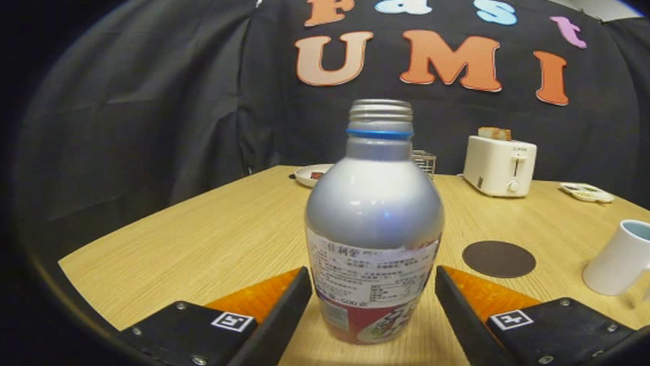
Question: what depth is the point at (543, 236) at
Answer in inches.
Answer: Approximately 11.0 in

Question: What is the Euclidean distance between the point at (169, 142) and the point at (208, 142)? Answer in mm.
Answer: Approximately 188 mm

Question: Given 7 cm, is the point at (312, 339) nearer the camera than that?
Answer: No

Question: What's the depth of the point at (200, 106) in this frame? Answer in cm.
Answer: Approximately 99.5 cm

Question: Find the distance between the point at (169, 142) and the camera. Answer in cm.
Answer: Approximately 92.1 cm

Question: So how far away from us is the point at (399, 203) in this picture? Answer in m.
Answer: Approximately 0.106 m

